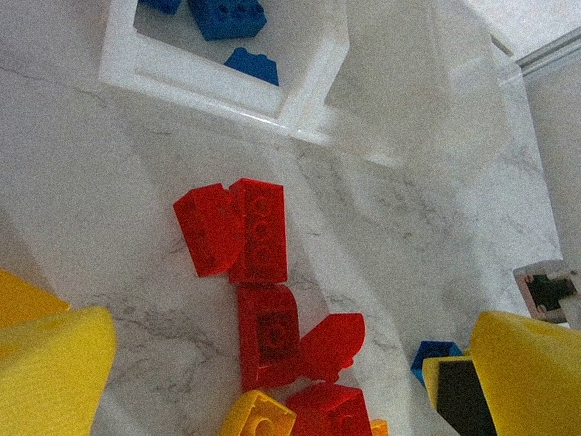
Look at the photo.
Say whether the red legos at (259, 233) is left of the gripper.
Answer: Yes.
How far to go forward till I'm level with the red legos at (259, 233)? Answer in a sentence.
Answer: The forward distance from the fingertips along the tool axis to the red legos at (259, 233) is 12.1cm.
